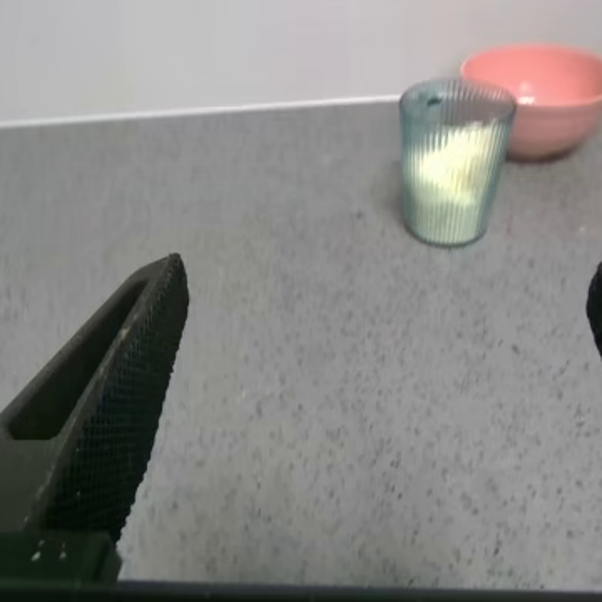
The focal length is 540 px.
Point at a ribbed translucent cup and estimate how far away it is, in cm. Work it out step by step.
Pixel: (459, 111)
Opposite edges: (458, 79), (458, 244)
Size in pixels = 244 − 79 = 165 px
True size ≈ 13.0 cm
Depth = focal length × true size ÷ size in pixels = 540 × 13.0 ÷ 165 = 42.5 cm
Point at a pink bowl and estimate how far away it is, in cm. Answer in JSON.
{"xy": [562, 82], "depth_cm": 55.0}
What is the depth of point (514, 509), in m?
0.28
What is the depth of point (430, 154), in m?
0.39
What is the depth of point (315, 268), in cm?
43.3
